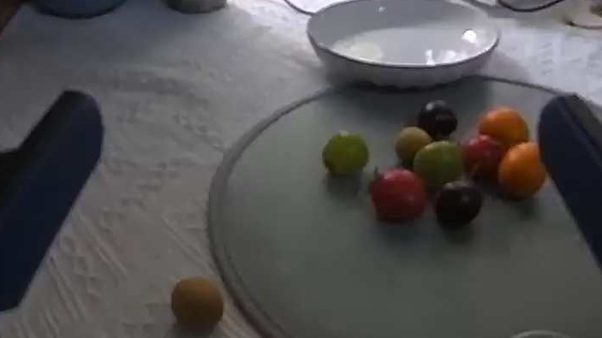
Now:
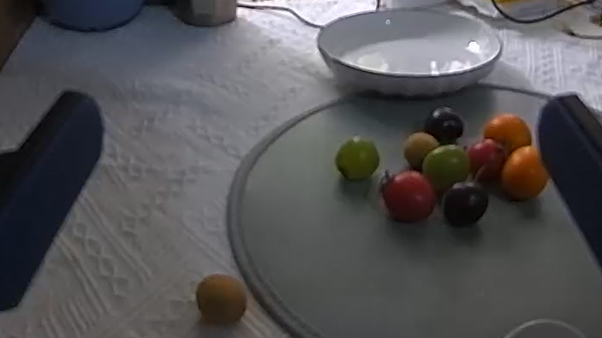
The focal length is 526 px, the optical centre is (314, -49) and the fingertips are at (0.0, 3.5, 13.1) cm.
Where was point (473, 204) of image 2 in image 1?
[466, 204]
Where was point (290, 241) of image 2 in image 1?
[274, 241]
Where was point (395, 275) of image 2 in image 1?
[382, 278]
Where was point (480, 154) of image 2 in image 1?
[475, 150]
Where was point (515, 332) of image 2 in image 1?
out of view
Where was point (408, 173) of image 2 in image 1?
[399, 170]
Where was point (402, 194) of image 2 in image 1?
[392, 193]
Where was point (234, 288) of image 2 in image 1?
[211, 291]
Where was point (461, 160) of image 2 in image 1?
[454, 157]
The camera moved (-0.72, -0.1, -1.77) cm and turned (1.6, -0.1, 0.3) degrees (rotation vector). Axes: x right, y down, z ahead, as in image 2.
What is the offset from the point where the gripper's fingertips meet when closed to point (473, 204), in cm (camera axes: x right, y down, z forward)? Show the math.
In image 1: (466, 204)
Lens distortion: too large to triangulate
Depth ≈ 27.3 cm
Right of the camera ≈ 9.3 cm
Down from the camera ≈ 14.9 cm
Offset = (right, down, depth) - fingertips = (9.3, 14.9, 27.3) - (0.0, 3.5, 13.1) = (9.3, 11.4, 14.2) cm
Is that point where the fingertips would close? no
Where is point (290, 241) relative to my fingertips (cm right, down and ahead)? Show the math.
In image 1: (274, 241)
Lens distortion: too large to triangulate
Depth ≈ 27.0 cm
Right of the camera ≈ -1.4 cm
Down from the camera ≈ 16.8 cm
Offset = (right, down, depth) - fingertips = (-1.4, 16.8, 27.0) - (0.0, 3.5, 13.1) = (-1.4, 13.3, 13.9) cm
Is that point where the fingertips would close? no
